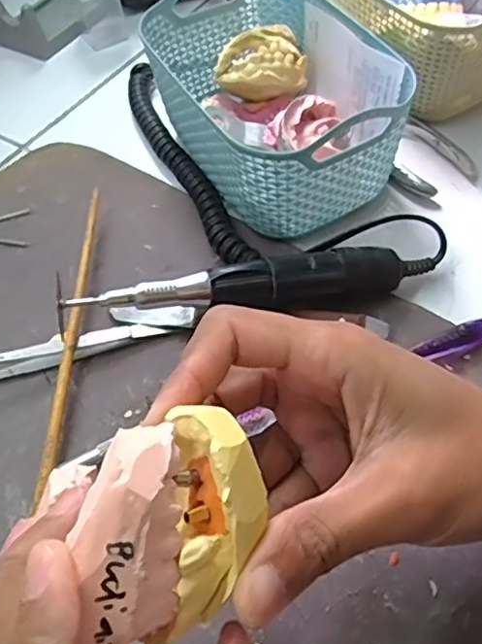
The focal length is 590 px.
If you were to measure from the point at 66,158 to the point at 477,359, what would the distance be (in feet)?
0.96

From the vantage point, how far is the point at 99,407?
31.2 centimetres

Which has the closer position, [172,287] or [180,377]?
[180,377]

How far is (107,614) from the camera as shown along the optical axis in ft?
0.50

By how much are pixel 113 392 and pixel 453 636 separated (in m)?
0.19

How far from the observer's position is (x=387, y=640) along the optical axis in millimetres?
250

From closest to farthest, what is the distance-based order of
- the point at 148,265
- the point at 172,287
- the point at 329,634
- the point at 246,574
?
the point at 246,574 < the point at 329,634 < the point at 172,287 < the point at 148,265

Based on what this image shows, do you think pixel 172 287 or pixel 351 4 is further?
pixel 351 4

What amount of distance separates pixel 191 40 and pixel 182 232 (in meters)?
0.14

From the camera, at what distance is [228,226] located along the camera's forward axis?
0.35 meters

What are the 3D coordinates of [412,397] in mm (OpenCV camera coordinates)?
(56, 24, 192)

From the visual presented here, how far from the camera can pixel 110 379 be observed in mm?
319

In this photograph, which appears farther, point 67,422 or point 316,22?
point 316,22

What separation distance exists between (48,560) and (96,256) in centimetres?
23.7

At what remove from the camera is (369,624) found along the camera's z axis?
253 millimetres

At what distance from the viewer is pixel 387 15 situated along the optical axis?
358 mm

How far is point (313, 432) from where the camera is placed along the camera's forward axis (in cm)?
22.2

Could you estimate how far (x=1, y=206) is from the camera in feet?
1.26

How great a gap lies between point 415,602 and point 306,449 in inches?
3.54

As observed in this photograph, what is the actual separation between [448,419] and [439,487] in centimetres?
2.2

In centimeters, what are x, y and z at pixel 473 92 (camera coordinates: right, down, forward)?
(16.2, -15.9, 38.5)

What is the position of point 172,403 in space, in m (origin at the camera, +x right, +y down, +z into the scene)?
(-0.020, 0.023, 0.182)

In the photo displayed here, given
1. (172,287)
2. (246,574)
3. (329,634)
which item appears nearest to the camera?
(246,574)
